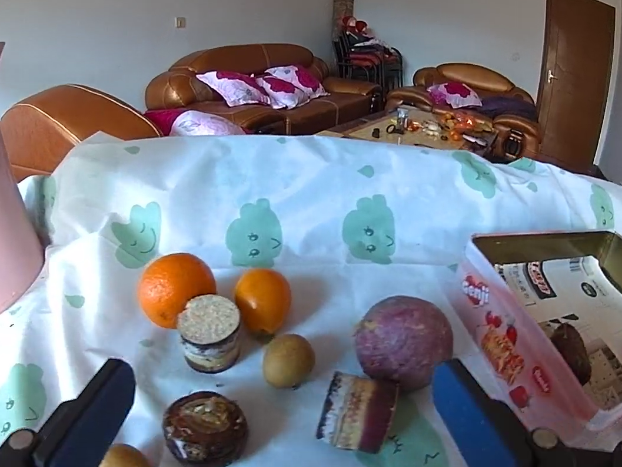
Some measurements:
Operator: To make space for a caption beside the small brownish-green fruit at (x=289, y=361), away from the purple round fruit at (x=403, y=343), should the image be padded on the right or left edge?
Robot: left
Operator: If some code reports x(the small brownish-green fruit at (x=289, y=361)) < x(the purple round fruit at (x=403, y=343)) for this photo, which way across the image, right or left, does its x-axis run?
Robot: right
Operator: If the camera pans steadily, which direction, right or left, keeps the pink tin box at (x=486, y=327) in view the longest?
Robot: right
